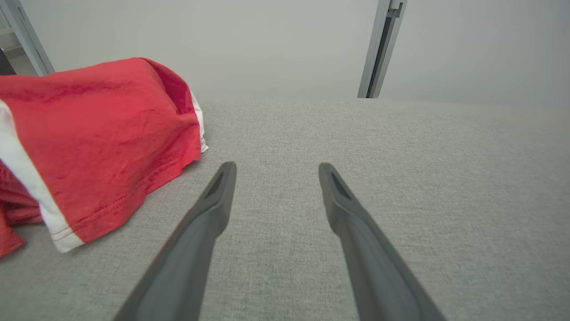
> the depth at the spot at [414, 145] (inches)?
It's 10.3 inches away.
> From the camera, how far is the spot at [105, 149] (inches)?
About 6.8 inches from the camera.
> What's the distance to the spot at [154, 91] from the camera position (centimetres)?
Roughly 20.9 centimetres.
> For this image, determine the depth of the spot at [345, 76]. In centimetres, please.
Looks like 65.8 centimetres.
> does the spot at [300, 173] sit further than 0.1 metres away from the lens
yes
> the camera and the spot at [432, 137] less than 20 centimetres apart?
no
